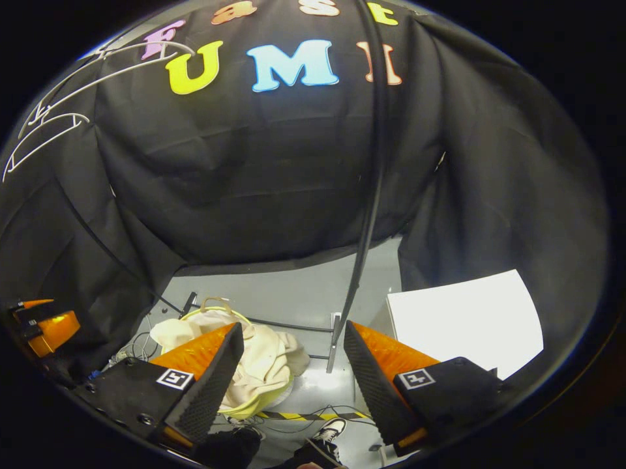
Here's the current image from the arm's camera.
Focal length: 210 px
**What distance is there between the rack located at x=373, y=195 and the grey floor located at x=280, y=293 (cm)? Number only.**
98.0

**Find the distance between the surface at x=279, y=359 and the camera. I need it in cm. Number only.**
40.3

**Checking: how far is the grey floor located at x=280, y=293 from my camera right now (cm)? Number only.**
109.7

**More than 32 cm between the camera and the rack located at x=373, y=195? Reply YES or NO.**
NO

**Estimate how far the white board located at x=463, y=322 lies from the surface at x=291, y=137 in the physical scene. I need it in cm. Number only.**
90.0

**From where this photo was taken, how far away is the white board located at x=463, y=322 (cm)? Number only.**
35.2

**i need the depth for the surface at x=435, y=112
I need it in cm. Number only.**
67.0

